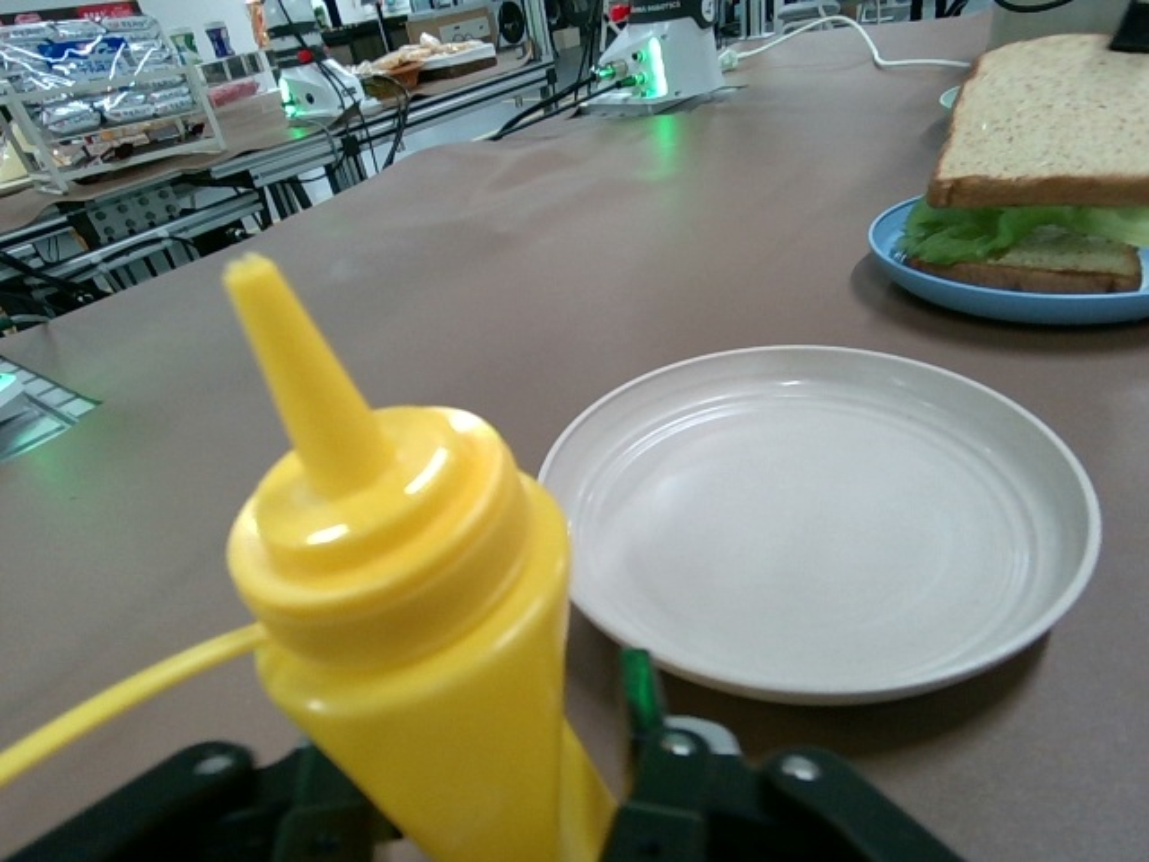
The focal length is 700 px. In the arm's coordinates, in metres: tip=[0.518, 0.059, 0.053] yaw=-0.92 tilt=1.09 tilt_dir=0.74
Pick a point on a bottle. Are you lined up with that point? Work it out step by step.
Bottle: pixel (397, 555)
Where the gripper would land if lowered vertically: (579, 817)
Offset right in the picture ≈ 0.006 m (measured in the arm's xy plane; from this camera angle, the point appears left of the landing spot)
Offset up in the picture ≈ -0.048 m (measured in the arm's xy plane; from this camera angle, the point appears above the landing spot)
Picture right, in the arm's axes = (cos(yaw), sin(yaw)) = (cos(-0.92), sin(-0.92)) = (0.606, -0.796)
Picture up, in the arm's axes = (-sin(yaw), cos(yaw)) = (0.796, 0.606)
Move = offset right × picture right + offset up × picture up = 0.006 × (0.606, -0.796) + (-0.048) × (0.796, 0.606) = (-0.035, -0.034) m
Goal = tip + move = (0.518, 0.059) + (-0.035, -0.034) = (0.483, 0.025) m
Distance to move = √((-0.035)² + (-0.034)²) = 0.049 m
Lined up (within 0.02 m)? 0.049 ≥ 0.02, so no
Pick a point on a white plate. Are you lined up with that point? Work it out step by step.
White plate: pixel (815, 525)
Where the gripper would land if lowered vertically: (579, 817)
Offset right in the picture ≈ 0.096 m
Offset up in the picture ≈ 0.102 m
Picture right, in the arm's axes = (cos(yaw), sin(yaw)) = (cos(-0.92), sin(-0.92)) = (0.606, -0.796)
Picture up, in the arm's axes = (-sin(yaw), cos(yaw)) = (0.796, 0.606)
Move = offset right × picture right + offset up × picture up = 0.096 × (0.606, -0.796) + 0.102 × (0.796, 0.606) = (0.139, -0.015) m
Goal = tip + move = (0.518, 0.059) + (0.139, -0.015) = (0.657, 0.044) m
Distance to move = √(0.139² + (-0.015)²) = 0.140 m
Lined up (within 0.02 m)? 0.140 ≥ 0.02, so no
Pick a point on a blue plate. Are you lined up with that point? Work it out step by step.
Blue plate: pixel (1054, 309)
Where the gripper would land if lowered vertically: (579, 817)
Offset right in the picture ≈ 0.253 m
Offset up in the picture ≈ 0.223 m
Picture right, in the arm's axes = (cos(yaw), sin(yaw)) = (cos(-0.92), sin(-0.92)) = (0.606, -0.796)
Picture up, in the arm's axes = (-sin(yaw), cos(yaw)) = (0.796, 0.606)
Move = offset right × picture right + offset up × picture up = 0.253 × (0.606, -0.796) + 0.223 × (0.796, 0.606) = (0.331, -0.066) m
Goal = tip + move = (0.518, 0.059) + (0.331, -0.066) = (0.849, -0.007) m
Distance to move = √(0.331² + (-0.066)²) = 0.338 m
Lined up (within 0.02 m)? 0.338 ≥ 0.02, so no
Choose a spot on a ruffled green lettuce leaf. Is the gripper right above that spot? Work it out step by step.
Ruffled green lettuce leaf: pixel (943, 237)
Where the gripper would land if lowered vertically: (579, 817)
Offset right in the picture ≈ 0.232 m
Offset up in the picture ≈ 0.307 m
Picture right, in the arm's axes = (cos(yaw), sin(yaw)) = (cos(-0.92), sin(-0.92)) = (0.606, -0.796)
Picture up, in the arm's axes = (-sin(yaw), cos(yaw)) = (0.796, 0.606)
Move = offset right × picture right + offset up × picture up = 0.232 × (0.606, -0.796) + 0.307 × (0.796, 0.606) = (0.385, 0.001) m
Goal = tip + move = (0.518, 0.059) + (0.385, 0.001) = (0.903, 0.060) m
Distance to move = √(0.385² + 0.001²) = 0.385 m
Lined up (within 0.02 m)? 0.385 ≥ 0.02, so no
